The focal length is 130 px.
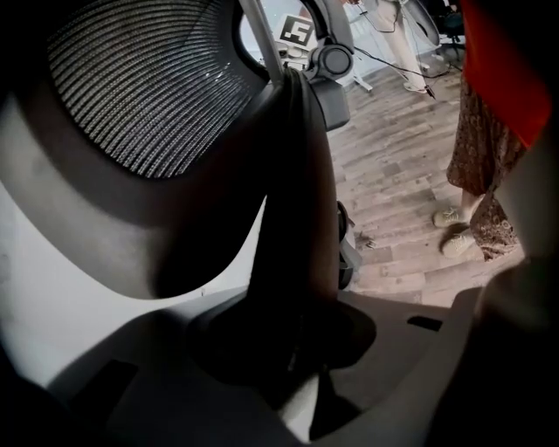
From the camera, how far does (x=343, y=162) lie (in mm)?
1092

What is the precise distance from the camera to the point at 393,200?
734 millimetres

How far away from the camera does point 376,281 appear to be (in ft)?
2.286

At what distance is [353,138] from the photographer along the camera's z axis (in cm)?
107.4

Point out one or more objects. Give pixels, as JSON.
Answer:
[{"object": "office chair", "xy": [148, 87]}, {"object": "marker cube", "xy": [297, 32]}]

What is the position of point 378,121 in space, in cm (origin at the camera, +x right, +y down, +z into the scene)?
(96.4, -98.4, 90.6)

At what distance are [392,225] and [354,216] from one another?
281 millimetres

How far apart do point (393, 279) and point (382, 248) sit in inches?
8.42

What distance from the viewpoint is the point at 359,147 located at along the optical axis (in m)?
1.008

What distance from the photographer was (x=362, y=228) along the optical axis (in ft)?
2.802

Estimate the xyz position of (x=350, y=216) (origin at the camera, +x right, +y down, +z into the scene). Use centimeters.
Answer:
(55.0, -5.3, 94.1)

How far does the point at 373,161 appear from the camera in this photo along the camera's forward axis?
89.0 cm

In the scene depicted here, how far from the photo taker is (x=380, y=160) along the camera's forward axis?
33.39 inches

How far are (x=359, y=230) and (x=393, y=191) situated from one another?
37.3 cm
